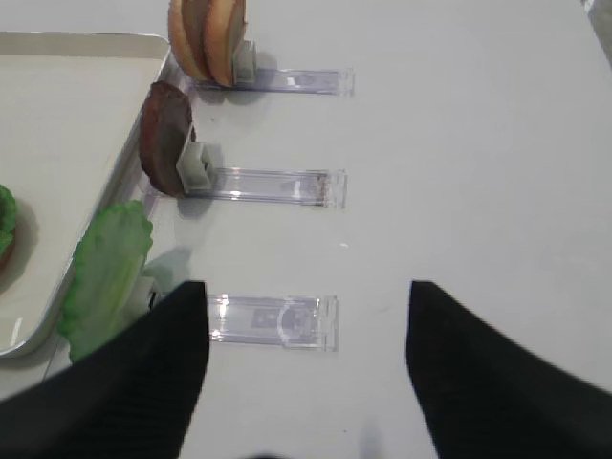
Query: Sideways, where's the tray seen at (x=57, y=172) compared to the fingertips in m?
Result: 0.229 m to the left.
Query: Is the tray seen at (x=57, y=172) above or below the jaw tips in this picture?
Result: Above.
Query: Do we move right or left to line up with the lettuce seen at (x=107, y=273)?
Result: Left.
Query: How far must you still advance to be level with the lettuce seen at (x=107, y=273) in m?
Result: About 0.147 m.
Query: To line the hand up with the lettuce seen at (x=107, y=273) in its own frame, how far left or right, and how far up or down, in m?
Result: 0.120 m to the left, 0.069 m down.
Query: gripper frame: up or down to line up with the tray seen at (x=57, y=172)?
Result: Down.
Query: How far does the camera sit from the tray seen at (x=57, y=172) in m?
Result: About 0.434 m.
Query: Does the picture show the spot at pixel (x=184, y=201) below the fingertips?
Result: No.
